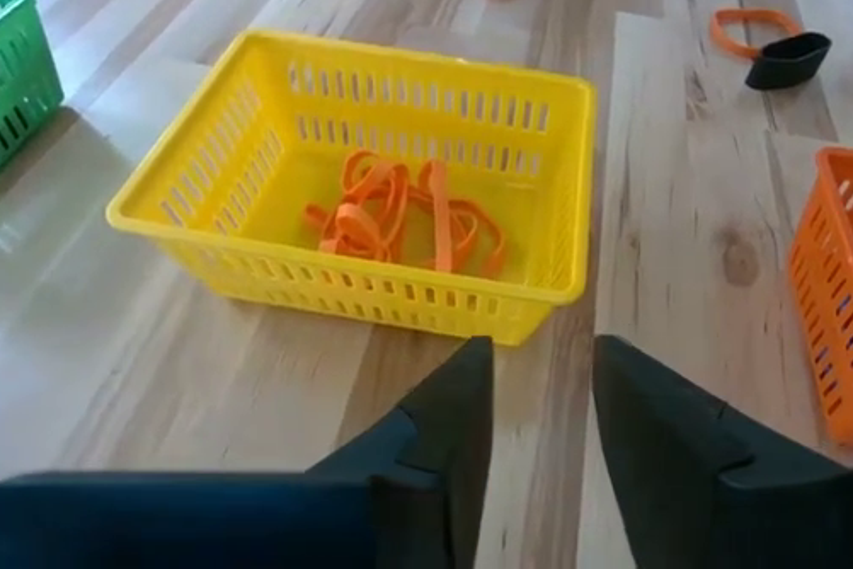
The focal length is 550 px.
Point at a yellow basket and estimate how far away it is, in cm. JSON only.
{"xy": [303, 99], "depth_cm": 25.0}
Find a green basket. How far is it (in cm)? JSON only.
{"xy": [5, 82], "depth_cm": 23.9}
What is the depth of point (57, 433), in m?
0.186
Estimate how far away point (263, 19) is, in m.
0.337
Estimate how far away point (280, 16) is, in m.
0.341
